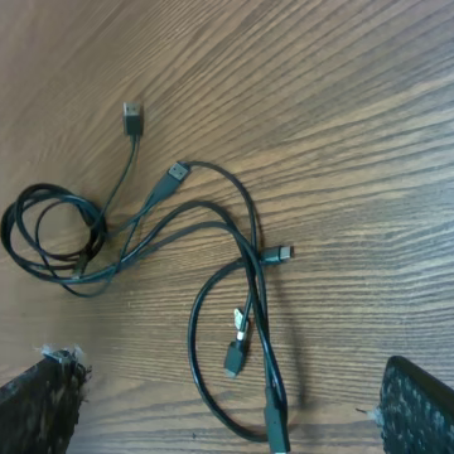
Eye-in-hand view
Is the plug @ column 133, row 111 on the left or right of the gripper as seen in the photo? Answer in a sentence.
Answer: That's left.
